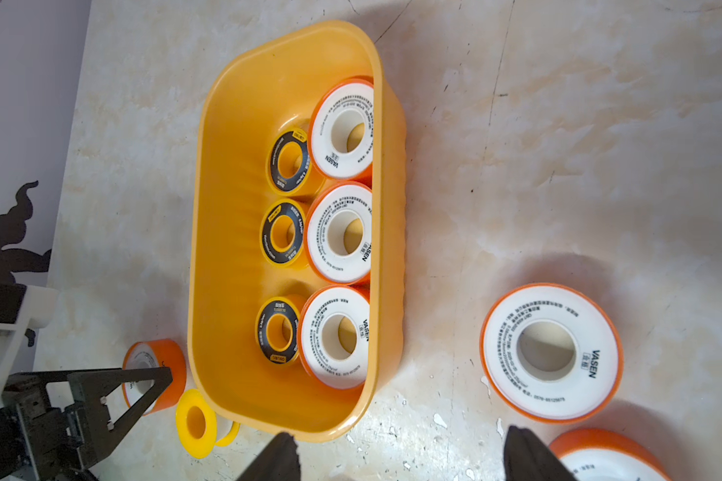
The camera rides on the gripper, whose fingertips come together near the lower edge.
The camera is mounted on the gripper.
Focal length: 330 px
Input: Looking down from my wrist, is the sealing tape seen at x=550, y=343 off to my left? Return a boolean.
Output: false
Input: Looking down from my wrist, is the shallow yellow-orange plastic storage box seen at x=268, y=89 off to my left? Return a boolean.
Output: true
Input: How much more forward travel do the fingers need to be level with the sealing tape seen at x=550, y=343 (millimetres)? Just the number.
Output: 100
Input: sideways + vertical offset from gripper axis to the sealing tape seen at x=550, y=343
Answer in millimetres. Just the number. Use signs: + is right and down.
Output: [91, 45]
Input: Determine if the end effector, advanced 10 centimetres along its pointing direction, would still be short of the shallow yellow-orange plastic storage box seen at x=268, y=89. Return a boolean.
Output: true
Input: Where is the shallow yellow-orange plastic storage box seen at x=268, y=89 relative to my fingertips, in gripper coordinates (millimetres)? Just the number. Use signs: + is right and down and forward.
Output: [-112, -87, 236]
